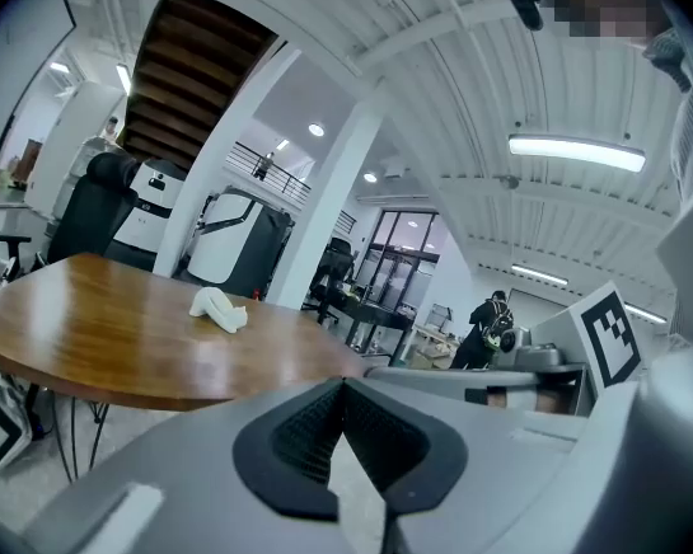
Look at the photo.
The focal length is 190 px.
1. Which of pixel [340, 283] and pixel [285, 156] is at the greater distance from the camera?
pixel [285, 156]
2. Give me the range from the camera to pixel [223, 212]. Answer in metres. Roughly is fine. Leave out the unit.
1.4
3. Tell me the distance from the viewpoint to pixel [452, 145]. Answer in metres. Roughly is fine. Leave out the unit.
1.9
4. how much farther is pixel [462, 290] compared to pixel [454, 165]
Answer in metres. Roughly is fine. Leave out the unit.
2.9
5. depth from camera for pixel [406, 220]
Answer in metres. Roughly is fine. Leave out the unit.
7.2
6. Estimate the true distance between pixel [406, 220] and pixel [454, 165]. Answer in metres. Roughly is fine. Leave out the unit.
5.1
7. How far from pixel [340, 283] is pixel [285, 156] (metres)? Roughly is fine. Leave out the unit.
6.7
